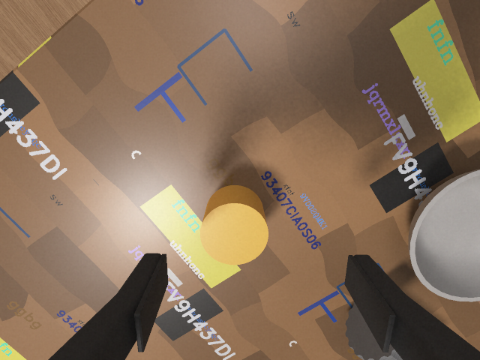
The TCP reaches the cap after a tool-frame translation of 1.0 cm left, 0.5 cm up and 3.4 cm forward.
The forward offset of the bowl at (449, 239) from the gripper's fingertips along the gripper's pointing direction is 6.1 cm.
To point straight at point (227, 153), the robot's hand shifts in its camera picture up.
Point (199, 161) lies ahead of the gripper tips, along the gripper axis, by 6.5 cm.
Counting only the direction the gripper points, point (259, 294) is ahead of the jaw tips by 6.6 cm.
